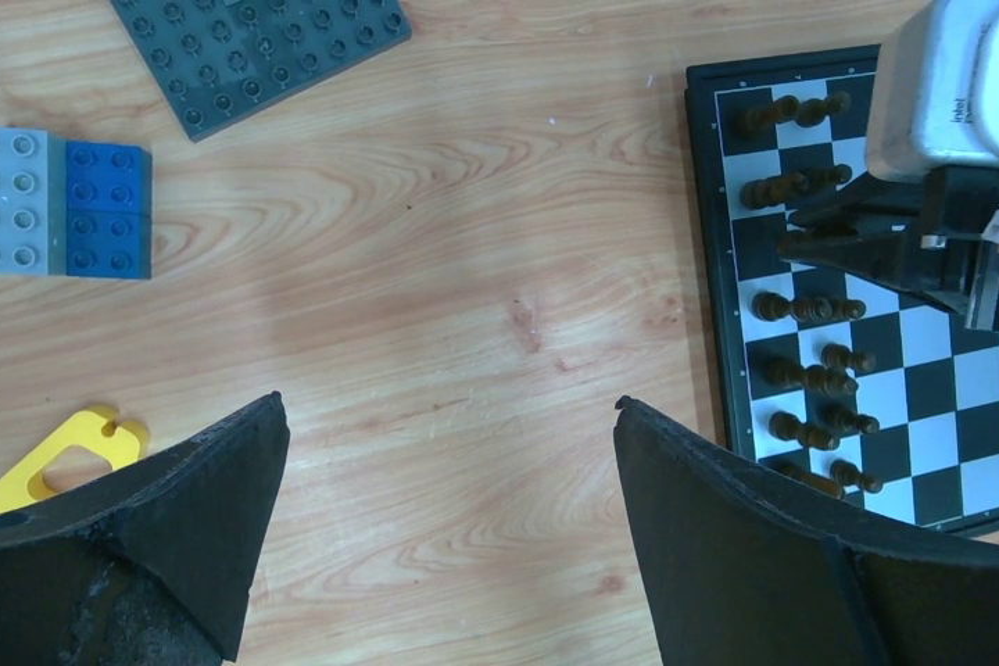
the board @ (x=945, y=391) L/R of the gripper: right
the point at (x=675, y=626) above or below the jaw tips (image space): below
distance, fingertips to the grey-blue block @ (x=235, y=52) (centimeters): 24.4
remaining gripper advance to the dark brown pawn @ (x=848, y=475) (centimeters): 8.2
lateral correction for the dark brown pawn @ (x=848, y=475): right
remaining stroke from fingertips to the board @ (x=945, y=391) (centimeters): 13.0
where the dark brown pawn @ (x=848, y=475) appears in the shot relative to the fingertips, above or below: below
